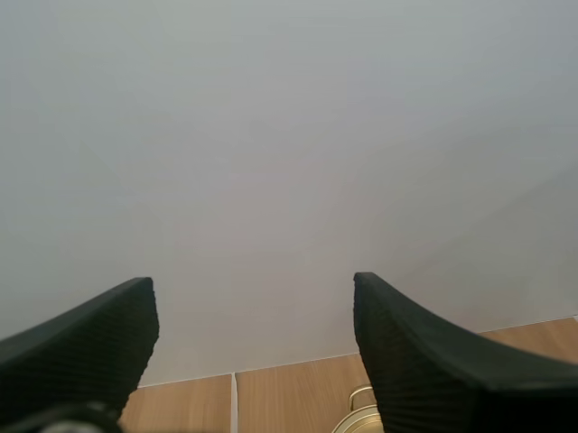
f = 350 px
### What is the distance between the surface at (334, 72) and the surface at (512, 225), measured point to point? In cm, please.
31.8cm.

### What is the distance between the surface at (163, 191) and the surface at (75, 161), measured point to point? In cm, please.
8.4cm.

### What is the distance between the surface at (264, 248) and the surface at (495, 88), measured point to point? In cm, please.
29.4cm.

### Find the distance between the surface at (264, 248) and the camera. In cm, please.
42.8cm.

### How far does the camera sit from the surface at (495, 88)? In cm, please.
32.7cm.

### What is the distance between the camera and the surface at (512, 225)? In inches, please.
17.7in.

